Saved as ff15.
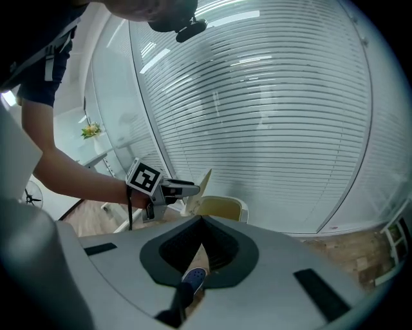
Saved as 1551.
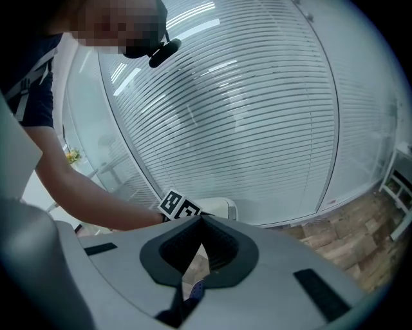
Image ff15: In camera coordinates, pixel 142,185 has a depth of 19.5 centimeters.
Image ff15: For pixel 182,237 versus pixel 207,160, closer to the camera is pixel 182,237.
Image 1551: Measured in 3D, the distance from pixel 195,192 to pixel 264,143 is 39.3 centimeters.
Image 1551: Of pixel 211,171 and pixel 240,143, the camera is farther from pixel 211,171.
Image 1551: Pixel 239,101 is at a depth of 27.0 centimeters.
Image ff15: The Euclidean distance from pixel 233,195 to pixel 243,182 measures 10.4 centimeters.
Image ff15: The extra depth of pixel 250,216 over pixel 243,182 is 8.4 centimeters.
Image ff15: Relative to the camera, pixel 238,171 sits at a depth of 40.8 centimeters.
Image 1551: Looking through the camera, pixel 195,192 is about 49.5 centimeters away.
